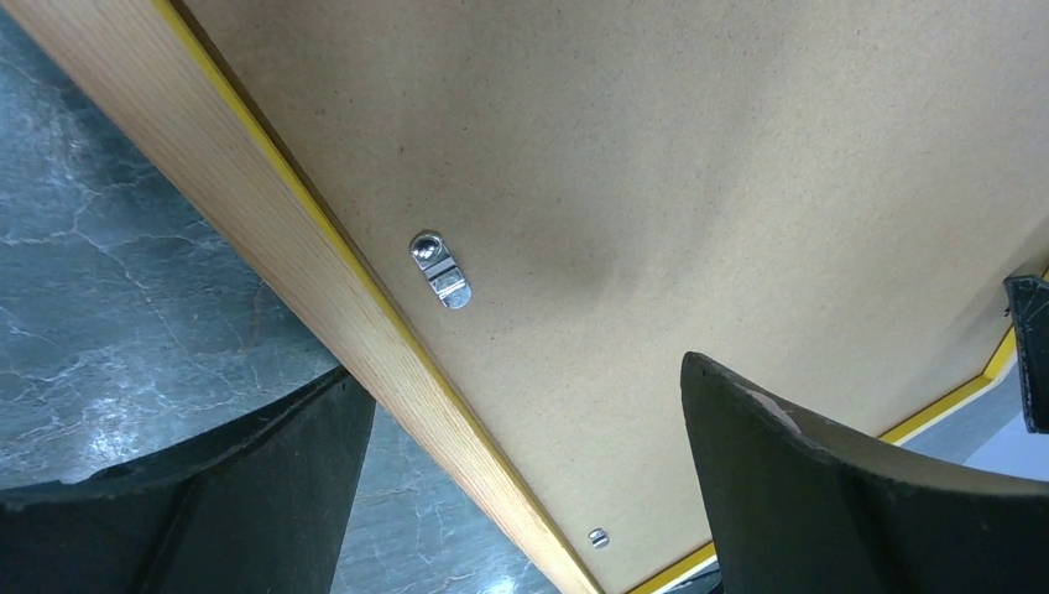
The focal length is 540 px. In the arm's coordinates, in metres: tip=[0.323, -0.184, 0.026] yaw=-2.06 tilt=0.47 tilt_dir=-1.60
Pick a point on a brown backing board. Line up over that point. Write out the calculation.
Brown backing board: pixel (730, 180)
Going straight down, the gripper lands at: (506, 333)
Offset right in the picture ≈ 0.072 m
Offset up in the picture ≈ 0.036 m
Picture right, in the arm's axes = (cos(yaw), sin(yaw)) = (cos(-2.06), sin(-2.06)) = (-0.470, -0.883)
Picture up, in the arm's axes = (-sin(yaw), cos(yaw)) = (0.883, -0.470)
Move = offset right × picture right + offset up × picture up = 0.072 × (-0.470, -0.883) + 0.036 × (0.883, -0.470) = (-0.002, -0.080) m
Target = tip + move = (0.323, -0.184) + (-0.002, -0.080) = (0.321, -0.264) m
Length of the move = √((-0.002)² + (-0.080)²) = 0.080 m
Lined up already (within 0.02 m)? 0.080 ≥ 0.02, so no
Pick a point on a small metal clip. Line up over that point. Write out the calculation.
Small metal clip: pixel (431, 254)
Going straight down, the gripper lands at: (506, 333)
Offset right in the picture ≈ -0.020 m
Offset up in the picture ≈ 0.035 m
Picture right, in the arm's axes = (cos(yaw), sin(yaw)) = (cos(-2.06), sin(-2.06)) = (-0.470, -0.883)
Picture up, in the arm's axes = (-sin(yaw), cos(yaw)) = (0.883, -0.470)
Move = offset right × picture right + offset up × picture up = -0.020 × (-0.470, -0.883) + 0.035 × (0.883, -0.470) = (0.040, 0.001) m
Target = tip + move = (0.323, -0.184) + (0.040, 0.001) = (0.363, -0.183) m
Length of the move = √(0.040² + 0.001²) = 0.040 m
Lined up already (within 0.02 m)? 0.040 ≥ 0.02, so no
